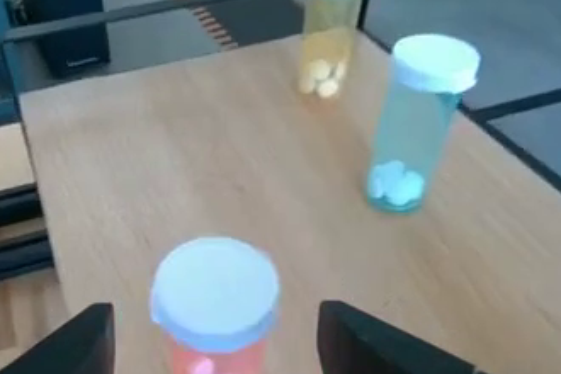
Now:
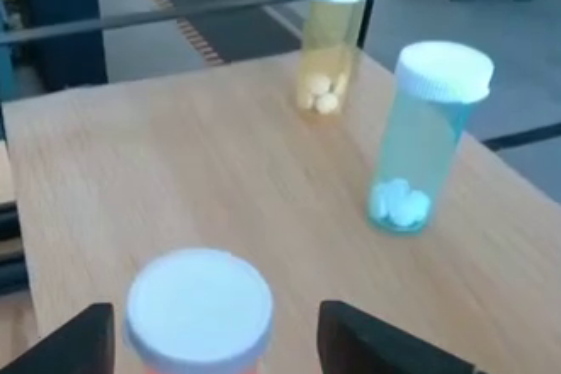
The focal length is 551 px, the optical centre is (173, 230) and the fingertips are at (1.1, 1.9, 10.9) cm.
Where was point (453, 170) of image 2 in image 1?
[446, 151]
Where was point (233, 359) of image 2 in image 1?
[244, 331]
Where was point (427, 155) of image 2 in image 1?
[419, 140]
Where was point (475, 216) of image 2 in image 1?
[467, 194]
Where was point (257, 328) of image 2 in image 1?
[265, 304]
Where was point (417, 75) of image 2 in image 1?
[408, 67]
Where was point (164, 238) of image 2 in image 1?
[176, 221]
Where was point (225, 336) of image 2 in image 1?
[236, 311]
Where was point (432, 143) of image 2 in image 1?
[424, 129]
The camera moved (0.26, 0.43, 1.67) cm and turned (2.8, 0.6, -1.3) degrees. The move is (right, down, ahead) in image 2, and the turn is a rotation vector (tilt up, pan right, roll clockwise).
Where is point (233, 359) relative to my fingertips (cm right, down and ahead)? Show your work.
In image 1: (244, 331)
Lens distortion: small
Without the rotation = (244, 331) rotated by (-2.8, -0.6, 1.3) degrees = (236, 360)
Shift in x = 236 − 233 = 3 px, too small to triangulate
Estimated depth ≈ 9.8 cm
Right of the camera = (x − centre x) × depth ÷ focal length = (233 − 173) × 9.8 ÷ 551 = 1.1 cm
Down from the camera = (y − centre y) × depth ÷ focal length = (359 − 230) × 9.8 ÷ 551 = 2.3 cm
Offset = (right, down, depth) − fingertips = (1.1, 2.3, 9.8) − (1.1, 1.9, 10.9) = (0.0, 0.4, -1.1) cm
Between the fingers? yes
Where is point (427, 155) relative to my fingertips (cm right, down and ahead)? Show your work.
In image 1: (419, 140)
Lens distortion: small
Without the rotation = (419, 140) rotated by (-2.8, -0.6, 1.3) degrees = (412, 173)
Shift in y = 173 − 155 = 18 px
Pixels from centre = 173 − 230 = -57 px
Depth = (focal length × move down − pixels from centre × move ahead) ÷ shift = (551 × 0.43 − (-57) × 1.67) ÷ 18 = (236.93 − (-95.19)) ÷ 18 = 332.12 ÷ 18 = 18.5 cm
Right of the camera = (x − centre x) × depth ÷ focal length = (427 − 173) × 18.5 ÷ 551 = 8.5 cm
Down from the camera = (y − centre y) × depth ÷ focal length = (155 − 230) × 18.5 ÷ 551 = -2.5 cm
Offset = (right, down, depth) − fingertips = (8.5, -2.5, 18.5) − (1.1, 1.9, 10.9) = (7.4, -4.4, 7.6) cm
Between the fingers? no
